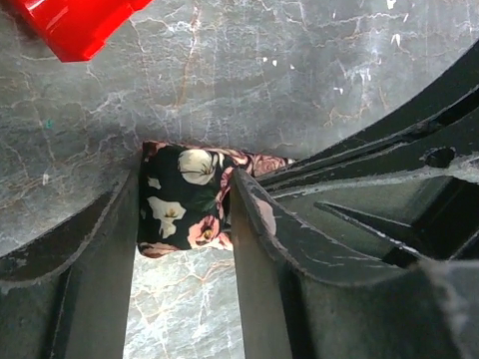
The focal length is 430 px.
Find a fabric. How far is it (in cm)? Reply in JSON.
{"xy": [186, 172], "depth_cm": 14.7}
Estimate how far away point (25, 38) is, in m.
0.137
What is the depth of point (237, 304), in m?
0.211
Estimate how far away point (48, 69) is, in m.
0.142
